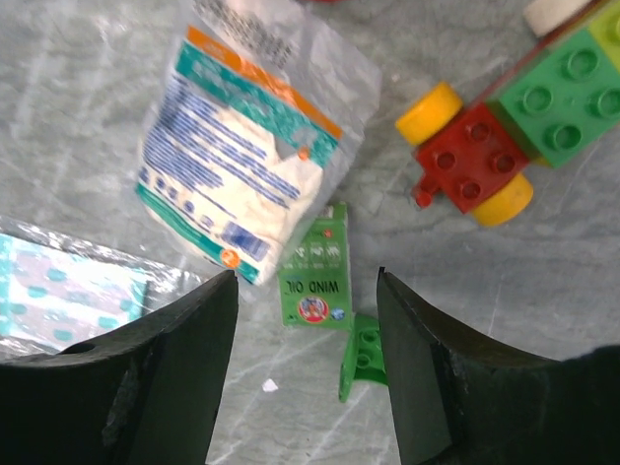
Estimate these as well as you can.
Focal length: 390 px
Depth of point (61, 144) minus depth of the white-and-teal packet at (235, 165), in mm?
26 millimeters

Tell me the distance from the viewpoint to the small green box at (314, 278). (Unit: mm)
186 millimeters

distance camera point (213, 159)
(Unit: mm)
177 millimeters

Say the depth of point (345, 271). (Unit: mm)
183 millimeters

